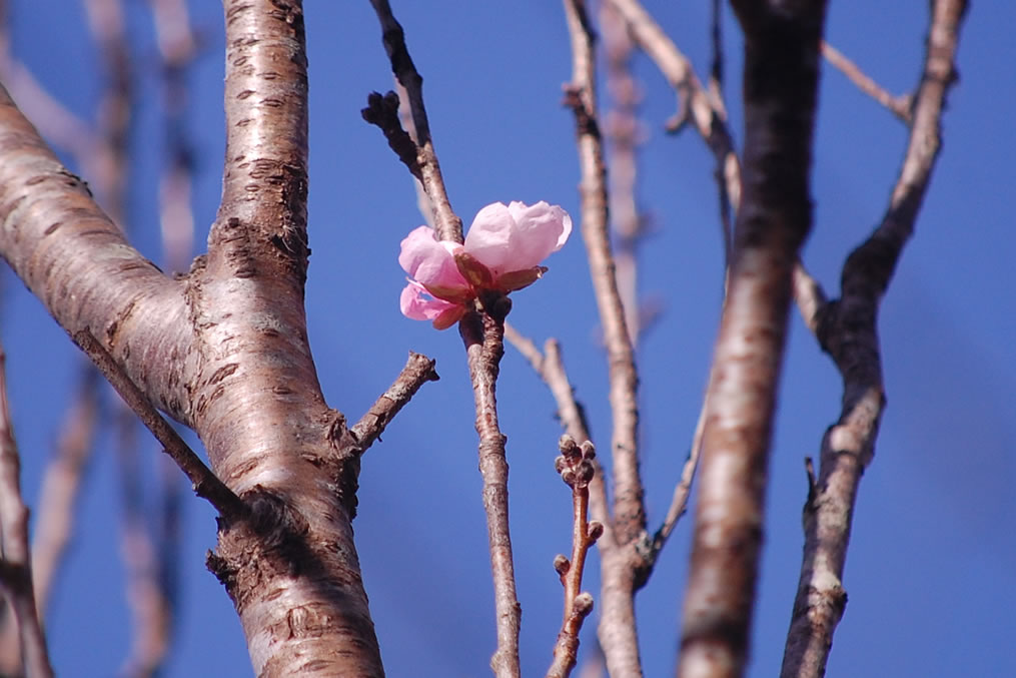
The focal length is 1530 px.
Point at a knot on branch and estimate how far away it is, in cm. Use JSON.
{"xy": [392, 128], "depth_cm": 28.9}
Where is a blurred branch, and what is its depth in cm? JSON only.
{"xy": [868, 83], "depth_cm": 42.6}
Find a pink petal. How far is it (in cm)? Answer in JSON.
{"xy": [517, 234], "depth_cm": 30.5}
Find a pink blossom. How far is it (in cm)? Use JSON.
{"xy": [479, 258], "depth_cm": 29.9}
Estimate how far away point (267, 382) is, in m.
0.269
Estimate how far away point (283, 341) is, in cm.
27.8
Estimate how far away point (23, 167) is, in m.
0.317
